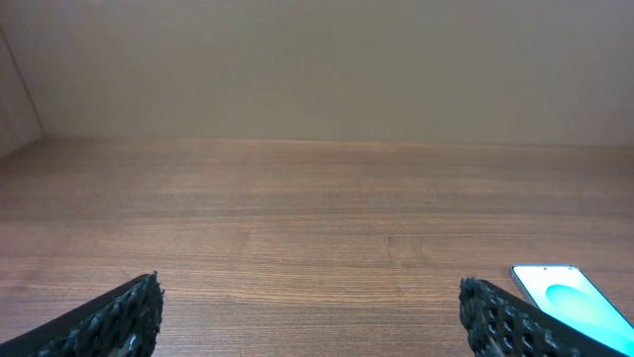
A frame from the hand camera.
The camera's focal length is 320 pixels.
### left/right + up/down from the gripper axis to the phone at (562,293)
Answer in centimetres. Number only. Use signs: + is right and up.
[23.4, -15.9]

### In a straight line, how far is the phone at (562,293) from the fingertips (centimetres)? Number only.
32.3

